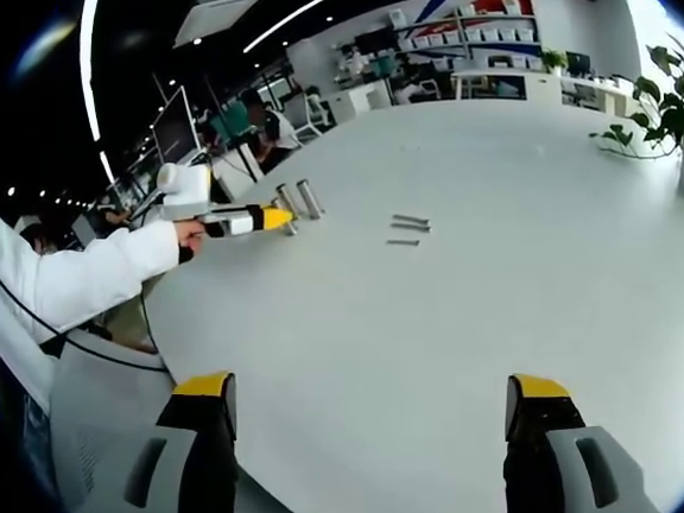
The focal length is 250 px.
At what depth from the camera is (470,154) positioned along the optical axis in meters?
0.397

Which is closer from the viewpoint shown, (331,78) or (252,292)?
(252,292)

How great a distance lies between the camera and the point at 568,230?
0.652 ft

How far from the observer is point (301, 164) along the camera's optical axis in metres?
0.694

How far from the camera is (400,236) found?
11.60 inches

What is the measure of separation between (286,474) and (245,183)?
2.288 meters

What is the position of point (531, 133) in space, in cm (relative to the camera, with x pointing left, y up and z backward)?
(-42.2, 28.9, -40.3)

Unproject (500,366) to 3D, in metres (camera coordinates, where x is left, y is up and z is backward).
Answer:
(-0.115, -0.080, -0.146)

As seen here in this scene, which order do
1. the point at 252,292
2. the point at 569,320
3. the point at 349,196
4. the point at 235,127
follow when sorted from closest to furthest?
the point at 569,320 < the point at 252,292 < the point at 349,196 < the point at 235,127

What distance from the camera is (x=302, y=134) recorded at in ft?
8.051

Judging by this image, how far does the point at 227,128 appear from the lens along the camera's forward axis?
64.17 inches

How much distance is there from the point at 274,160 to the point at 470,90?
3485mm

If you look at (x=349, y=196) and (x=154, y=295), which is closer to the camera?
(x=349, y=196)

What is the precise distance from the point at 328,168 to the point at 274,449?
557 mm

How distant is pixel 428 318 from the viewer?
7.94 inches

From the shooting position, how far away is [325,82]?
436.7cm

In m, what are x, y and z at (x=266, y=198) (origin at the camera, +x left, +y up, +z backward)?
(0.181, 0.138, -0.577)

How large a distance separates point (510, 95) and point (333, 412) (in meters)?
4.906

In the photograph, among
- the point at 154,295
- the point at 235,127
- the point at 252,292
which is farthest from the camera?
the point at 235,127

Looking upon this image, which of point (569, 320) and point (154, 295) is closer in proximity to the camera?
point (569, 320)

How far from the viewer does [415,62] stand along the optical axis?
3.787 metres

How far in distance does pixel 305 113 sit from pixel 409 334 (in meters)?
2.925

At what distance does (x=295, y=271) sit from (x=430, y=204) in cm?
19.9
